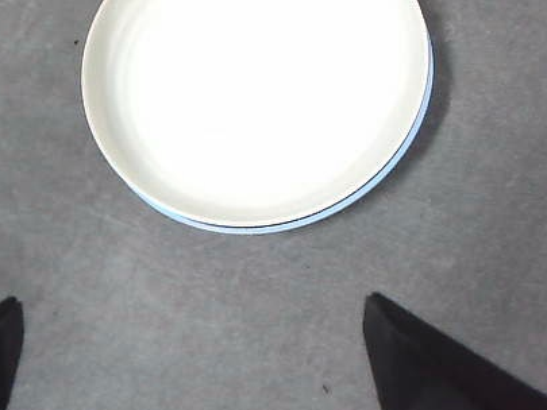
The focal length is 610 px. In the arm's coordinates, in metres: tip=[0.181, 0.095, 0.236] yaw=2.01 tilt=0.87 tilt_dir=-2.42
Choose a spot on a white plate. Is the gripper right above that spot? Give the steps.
White plate: at (257, 64)
Going straight down, the gripper lands at: (323, 406)
Error right in the image ≈ -0.023 m
Error up in the image ≈ 0.205 m
Image right, in the arm's axes = (cos(yaw), sin(yaw)) = (cos(2.01), sin(2.01)) = (-0.425, 0.905)
Image up, in the arm's axes = (-sin(yaw), cos(yaw)) = (-0.905, -0.425)
Move = error right × image right + error up × image up = -0.023 × (-0.425, 0.905) + 0.205 × (-0.905, -0.425) = (-0.176, -0.108) m
Goal = tip + move = (0.181, 0.095) + (-0.176, -0.108) = (0.005, -0.013) m
Length of the move = √((-0.176)² + (-0.108)²) = 0.206 m
Lined up (within 0.02 m)? 0.206 ≥ 0.02, so no
